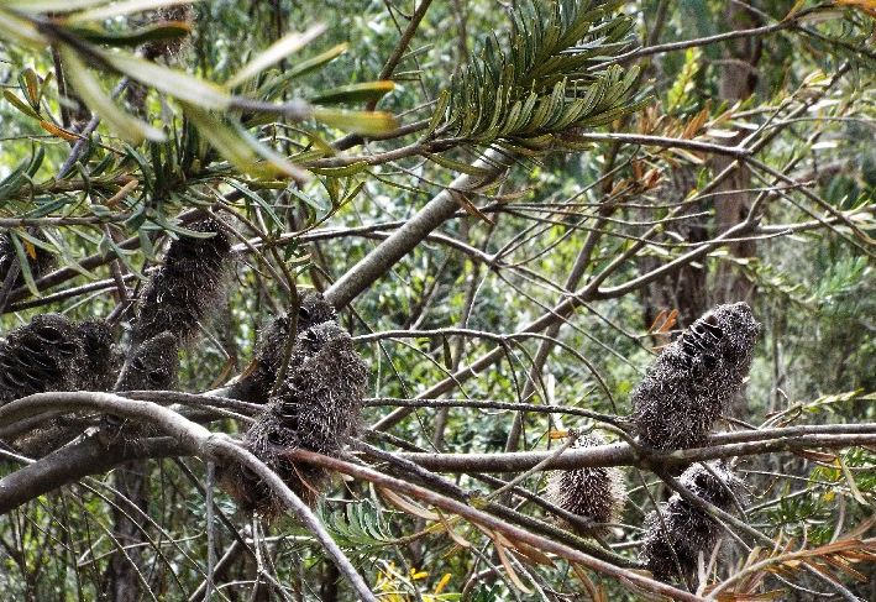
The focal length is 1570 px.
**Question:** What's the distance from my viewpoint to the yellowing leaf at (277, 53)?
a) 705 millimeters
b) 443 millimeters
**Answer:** b

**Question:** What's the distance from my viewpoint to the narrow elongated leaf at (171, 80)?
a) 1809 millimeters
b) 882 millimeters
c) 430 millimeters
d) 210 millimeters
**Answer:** c

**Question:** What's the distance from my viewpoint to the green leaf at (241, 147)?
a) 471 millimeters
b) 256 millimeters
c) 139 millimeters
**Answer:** a

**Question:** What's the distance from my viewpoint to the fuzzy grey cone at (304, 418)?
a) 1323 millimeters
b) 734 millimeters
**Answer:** b

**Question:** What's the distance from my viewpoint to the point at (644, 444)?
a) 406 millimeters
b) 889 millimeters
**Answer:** b

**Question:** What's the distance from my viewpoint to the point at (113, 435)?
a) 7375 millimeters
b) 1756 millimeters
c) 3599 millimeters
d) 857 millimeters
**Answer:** d

